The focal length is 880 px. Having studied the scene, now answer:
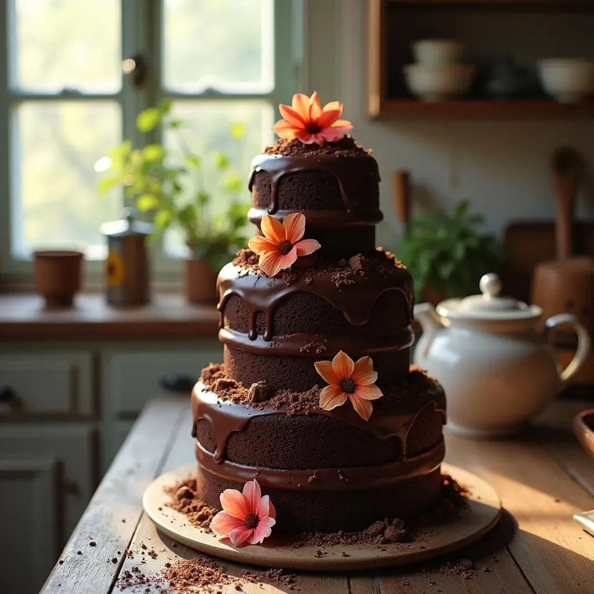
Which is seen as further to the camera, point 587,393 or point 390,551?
point 587,393

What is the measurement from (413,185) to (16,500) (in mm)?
1515

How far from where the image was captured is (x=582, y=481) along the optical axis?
1.55 meters

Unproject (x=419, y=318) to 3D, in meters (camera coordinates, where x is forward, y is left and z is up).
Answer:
(1.84, -0.26, -0.04)

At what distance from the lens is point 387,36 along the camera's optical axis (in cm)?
269

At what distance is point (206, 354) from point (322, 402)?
4.36 ft

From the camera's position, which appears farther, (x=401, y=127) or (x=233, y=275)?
(x=401, y=127)

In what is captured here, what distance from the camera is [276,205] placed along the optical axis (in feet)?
4.16

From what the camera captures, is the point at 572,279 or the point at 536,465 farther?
the point at 572,279

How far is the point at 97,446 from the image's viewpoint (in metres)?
2.51

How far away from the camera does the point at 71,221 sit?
2.98m

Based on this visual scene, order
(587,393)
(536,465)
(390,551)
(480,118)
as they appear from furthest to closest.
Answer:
(480,118) → (587,393) → (536,465) → (390,551)

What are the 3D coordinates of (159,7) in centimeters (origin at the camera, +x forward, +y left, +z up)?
(284, 44, 93)

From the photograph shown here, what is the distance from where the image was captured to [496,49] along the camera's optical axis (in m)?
2.72

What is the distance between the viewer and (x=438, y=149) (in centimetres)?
277

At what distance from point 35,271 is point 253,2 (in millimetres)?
1115

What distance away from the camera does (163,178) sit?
8.63 feet

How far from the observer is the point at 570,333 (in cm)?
215

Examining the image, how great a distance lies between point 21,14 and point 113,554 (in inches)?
87.5

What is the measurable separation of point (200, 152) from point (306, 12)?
1.87 feet

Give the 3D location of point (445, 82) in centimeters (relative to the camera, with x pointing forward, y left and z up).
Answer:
(249, -42, 61)

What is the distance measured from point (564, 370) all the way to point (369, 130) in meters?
1.14

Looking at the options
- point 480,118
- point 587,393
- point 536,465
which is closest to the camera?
point 536,465
